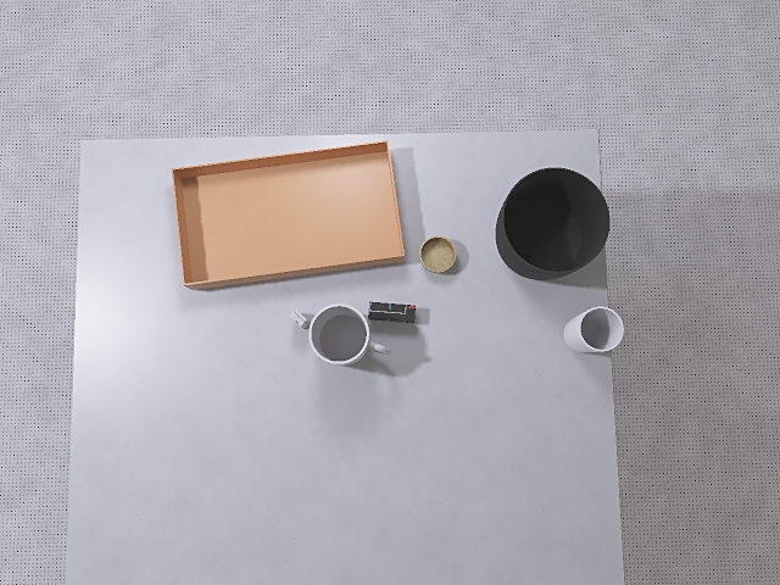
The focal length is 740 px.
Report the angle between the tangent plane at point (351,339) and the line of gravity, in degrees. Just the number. 90
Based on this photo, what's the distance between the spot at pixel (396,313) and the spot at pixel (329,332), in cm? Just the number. 11.4
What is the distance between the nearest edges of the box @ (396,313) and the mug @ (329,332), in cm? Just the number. 0.7
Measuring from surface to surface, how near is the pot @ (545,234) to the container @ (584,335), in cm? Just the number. 5.9
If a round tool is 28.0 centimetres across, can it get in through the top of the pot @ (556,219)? No
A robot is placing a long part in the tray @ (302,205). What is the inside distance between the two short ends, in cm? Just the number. 34.1
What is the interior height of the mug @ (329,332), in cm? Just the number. 10.9
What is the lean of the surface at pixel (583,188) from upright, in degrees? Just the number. 1
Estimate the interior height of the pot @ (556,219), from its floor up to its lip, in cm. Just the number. 12.7
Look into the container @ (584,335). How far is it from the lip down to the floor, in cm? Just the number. 11.0
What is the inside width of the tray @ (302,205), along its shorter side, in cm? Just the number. 18.3
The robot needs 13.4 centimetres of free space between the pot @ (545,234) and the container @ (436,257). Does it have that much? No
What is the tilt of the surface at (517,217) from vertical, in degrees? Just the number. 90
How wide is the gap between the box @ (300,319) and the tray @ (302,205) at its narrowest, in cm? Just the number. 6.1
